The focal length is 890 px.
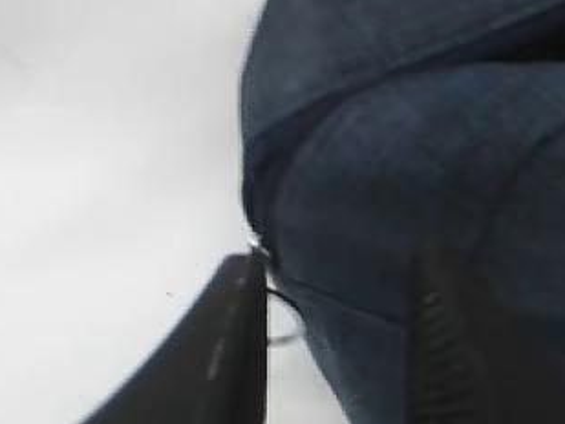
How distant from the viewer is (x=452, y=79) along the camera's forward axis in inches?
7.69

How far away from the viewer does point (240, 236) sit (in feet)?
1.247

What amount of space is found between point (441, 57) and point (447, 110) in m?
0.018

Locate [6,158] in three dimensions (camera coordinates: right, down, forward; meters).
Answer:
(-0.127, -0.026, 0.427)

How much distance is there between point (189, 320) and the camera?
3.95 inches

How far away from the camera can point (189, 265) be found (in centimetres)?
37.4

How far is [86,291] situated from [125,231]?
0.032 m

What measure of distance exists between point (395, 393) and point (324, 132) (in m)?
0.091

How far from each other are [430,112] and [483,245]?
0.033 meters

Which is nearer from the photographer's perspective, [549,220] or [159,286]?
[549,220]

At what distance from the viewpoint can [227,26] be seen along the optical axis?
1.556 ft

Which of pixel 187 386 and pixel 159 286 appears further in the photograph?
pixel 159 286

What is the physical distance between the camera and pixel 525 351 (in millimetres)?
91

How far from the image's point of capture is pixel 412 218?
20.1 centimetres

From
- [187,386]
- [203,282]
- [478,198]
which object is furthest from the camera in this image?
[203,282]

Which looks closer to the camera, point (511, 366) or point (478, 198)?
point (511, 366)

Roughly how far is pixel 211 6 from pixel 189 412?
42.6 cm

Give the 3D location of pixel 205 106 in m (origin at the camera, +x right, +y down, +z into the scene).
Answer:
(-0.037, -0.051, 0.435)

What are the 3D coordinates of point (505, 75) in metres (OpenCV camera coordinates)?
(0.048, -0.029, 0.190)

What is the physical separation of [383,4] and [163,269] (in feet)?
0.635

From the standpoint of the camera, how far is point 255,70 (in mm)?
223

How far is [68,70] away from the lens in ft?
1.521

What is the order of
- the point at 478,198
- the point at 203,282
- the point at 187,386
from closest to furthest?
the point at 187,386 → the point at 478,198 → the point at 203,282
